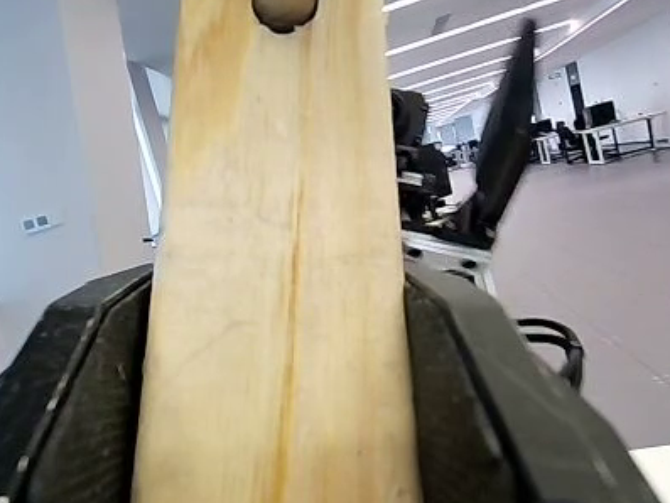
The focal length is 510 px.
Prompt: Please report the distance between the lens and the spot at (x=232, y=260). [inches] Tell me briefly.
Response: Its depth is about 3.2 inches.

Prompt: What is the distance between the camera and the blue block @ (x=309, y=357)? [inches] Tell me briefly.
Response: This photo doesn't show any blue block.

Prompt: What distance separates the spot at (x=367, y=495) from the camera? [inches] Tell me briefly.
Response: I'd say 2.9 inches.

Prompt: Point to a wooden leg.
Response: (x=279, y=147)

